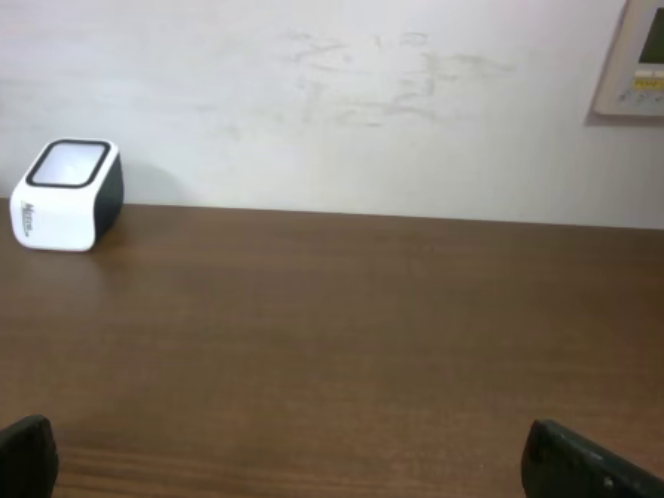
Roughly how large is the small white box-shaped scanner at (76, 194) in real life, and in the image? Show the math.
Real span ~ 12.0 cm
Opposite edges: (12, 194), (124, 194)
Span in the image = 124 - 12 = 112 px
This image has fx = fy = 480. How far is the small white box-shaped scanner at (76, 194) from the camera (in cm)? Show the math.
Depth = focal length * real span / span in the image = 480 * 12.0 / 112 = 51.4 cm
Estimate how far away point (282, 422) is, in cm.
31.8
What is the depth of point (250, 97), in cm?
57.4
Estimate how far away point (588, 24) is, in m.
0.519
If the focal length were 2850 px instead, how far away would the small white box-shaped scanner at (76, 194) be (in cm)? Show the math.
Depth = focal length * real span / span in the image = 2850 * 12.0 / 112 = 305.4 cm
